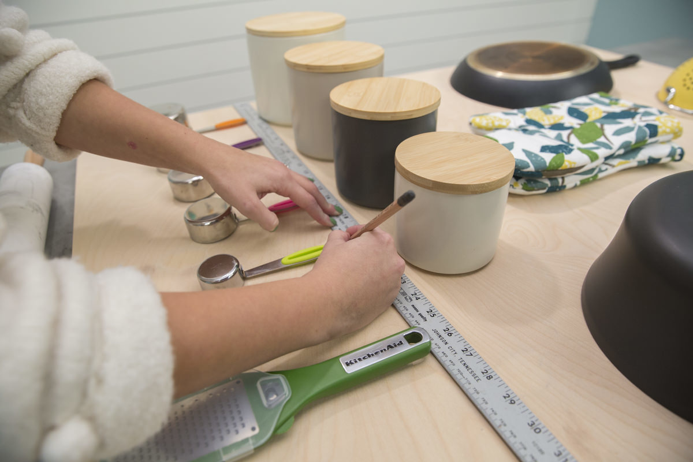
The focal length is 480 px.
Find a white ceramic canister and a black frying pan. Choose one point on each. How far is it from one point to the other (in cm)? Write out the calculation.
White ceramic canister: at (451, 200), depth ≈ 39.6 cm
Black frying pan: at (533, 73), depth ≈ 70.8 cm
Offset across the image ≈ 27.8 cm
Depth offset = 70.8 − 39.6 = 31.2 cm
Total distance = √(offset across the image² + depth offset²) = √(27.8² + 31.2²) = 41.8 cm
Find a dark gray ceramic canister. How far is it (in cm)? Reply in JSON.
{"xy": [377, 132], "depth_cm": 47.7}
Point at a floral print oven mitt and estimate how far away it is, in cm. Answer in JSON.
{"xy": [579, 141], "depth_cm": 55.7}
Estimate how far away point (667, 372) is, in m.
0.327
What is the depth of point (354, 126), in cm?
48.5
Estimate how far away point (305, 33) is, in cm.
65.8
